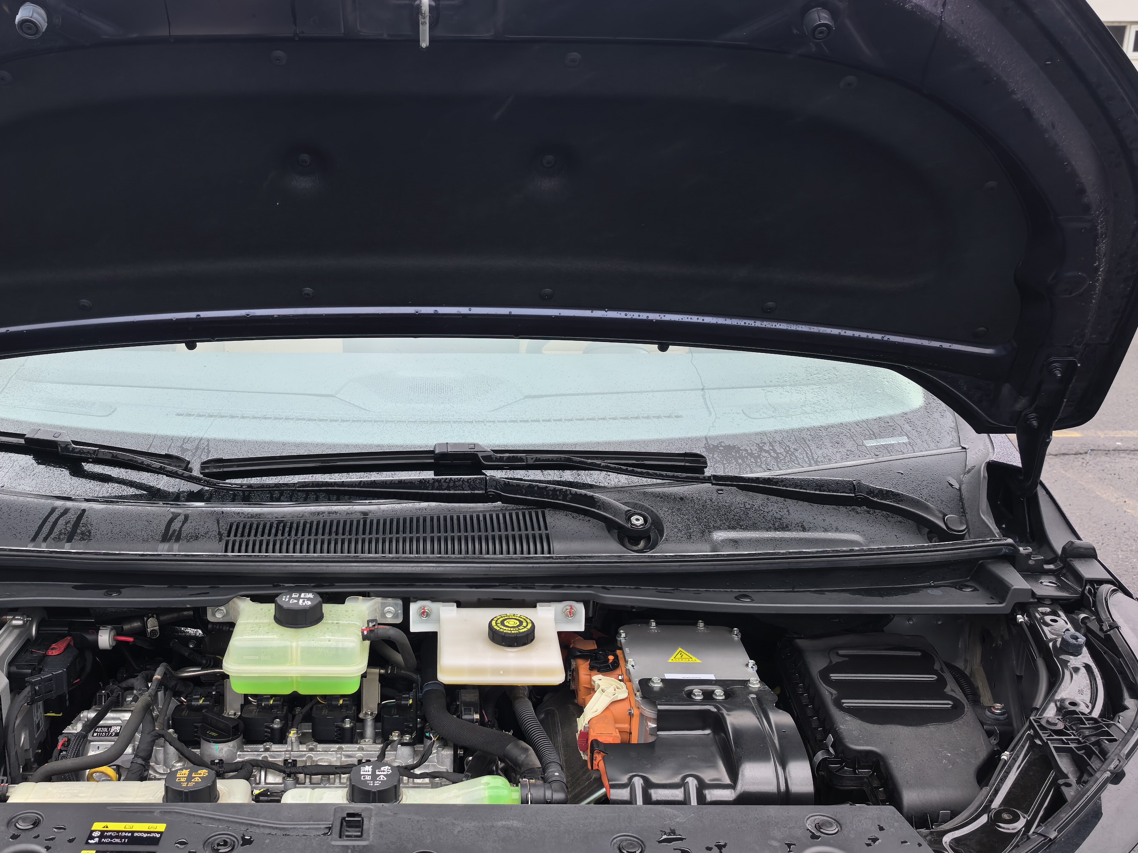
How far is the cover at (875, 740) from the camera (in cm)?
134.9
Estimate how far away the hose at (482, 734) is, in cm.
121.0
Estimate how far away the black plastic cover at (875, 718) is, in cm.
134.9
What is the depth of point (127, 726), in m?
1.152
